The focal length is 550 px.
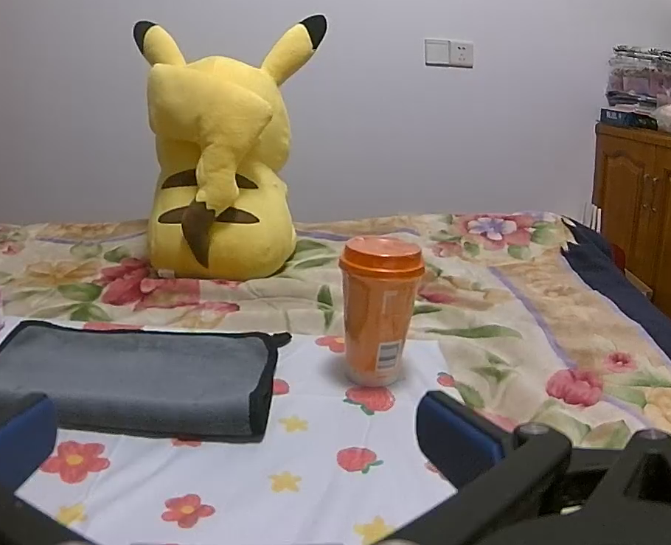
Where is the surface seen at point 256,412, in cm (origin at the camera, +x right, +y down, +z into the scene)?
(-6.2, 11.4, 43.1)

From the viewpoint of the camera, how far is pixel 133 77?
5.454 ft

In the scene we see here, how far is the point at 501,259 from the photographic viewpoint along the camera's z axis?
98.0 cm

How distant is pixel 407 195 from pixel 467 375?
1342mm

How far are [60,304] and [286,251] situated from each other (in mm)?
372

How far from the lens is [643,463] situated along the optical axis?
8.1 centimetres

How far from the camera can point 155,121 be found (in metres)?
0.78

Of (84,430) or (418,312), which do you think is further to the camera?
(418,312)

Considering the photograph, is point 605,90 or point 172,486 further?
point 605,90

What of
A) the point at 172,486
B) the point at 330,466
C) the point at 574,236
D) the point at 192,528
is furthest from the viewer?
the point at 574,236

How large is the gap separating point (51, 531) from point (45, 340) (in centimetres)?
56.8

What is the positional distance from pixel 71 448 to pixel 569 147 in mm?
1882

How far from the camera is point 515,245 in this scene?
102.3 cm

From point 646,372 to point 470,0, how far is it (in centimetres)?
148.6

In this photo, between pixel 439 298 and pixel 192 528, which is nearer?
pixel 192 528

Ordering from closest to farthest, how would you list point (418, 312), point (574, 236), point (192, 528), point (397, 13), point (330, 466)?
point (192, 528) < point (330, 466) < point (418, 312) < point (574, 236) < point (397, 13)

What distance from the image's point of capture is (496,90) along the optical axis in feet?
5.74

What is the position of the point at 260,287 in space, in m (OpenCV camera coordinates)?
(-0.110, 0.022, 0.800)

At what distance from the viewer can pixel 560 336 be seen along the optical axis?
0.68 metres

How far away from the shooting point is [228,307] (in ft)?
2.42

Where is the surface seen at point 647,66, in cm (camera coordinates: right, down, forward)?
(102.4, -63.8, 145.2)

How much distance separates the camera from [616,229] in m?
1.72

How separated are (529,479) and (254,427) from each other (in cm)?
37.6
